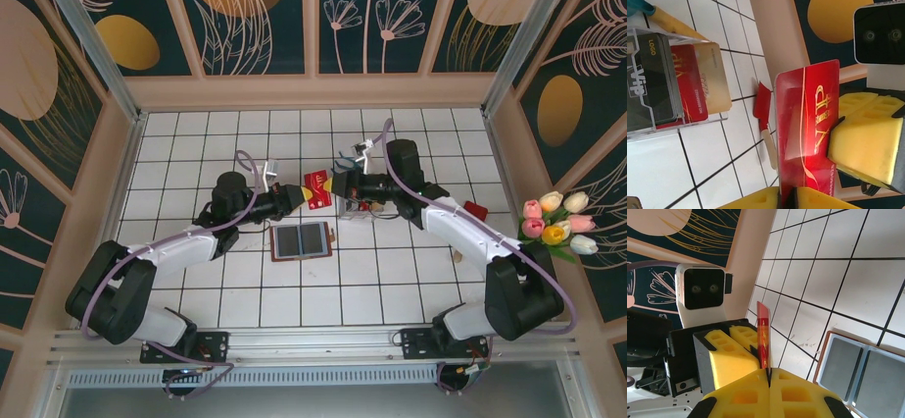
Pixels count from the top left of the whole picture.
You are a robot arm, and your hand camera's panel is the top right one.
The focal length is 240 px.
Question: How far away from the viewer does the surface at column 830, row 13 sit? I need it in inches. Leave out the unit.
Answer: 26.3

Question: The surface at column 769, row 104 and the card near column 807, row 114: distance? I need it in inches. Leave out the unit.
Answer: 19.6

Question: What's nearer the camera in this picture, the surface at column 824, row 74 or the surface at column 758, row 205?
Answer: surface at column 758, row 205

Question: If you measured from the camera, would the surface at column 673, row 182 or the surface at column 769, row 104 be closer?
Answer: surface at column 673, row 182

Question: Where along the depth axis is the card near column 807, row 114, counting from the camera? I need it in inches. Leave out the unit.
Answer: 3.6

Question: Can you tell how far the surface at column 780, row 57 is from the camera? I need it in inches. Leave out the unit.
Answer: 28.7

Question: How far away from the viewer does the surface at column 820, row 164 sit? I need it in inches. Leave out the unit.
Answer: 4.3

